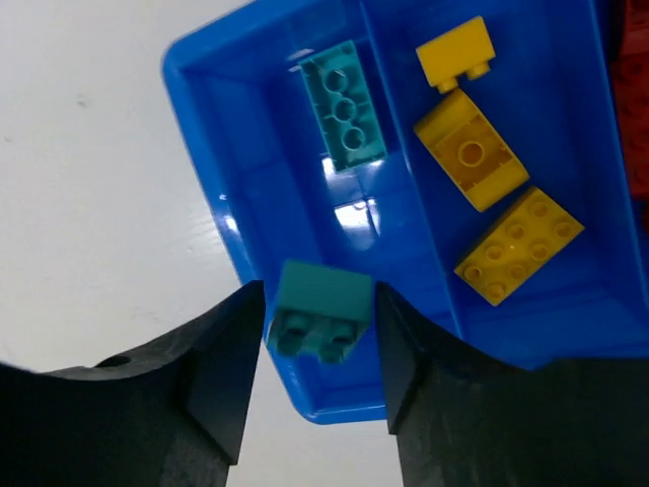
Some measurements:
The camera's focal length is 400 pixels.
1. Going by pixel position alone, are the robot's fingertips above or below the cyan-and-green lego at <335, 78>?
below
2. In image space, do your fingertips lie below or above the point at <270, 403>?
above
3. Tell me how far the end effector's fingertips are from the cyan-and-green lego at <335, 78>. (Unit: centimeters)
roughly 12.4 cm
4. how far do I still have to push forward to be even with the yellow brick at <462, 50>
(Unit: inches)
roughly 4.3 in
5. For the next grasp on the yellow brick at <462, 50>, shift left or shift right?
right
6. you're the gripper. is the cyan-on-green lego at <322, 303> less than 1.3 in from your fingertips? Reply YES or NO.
YES
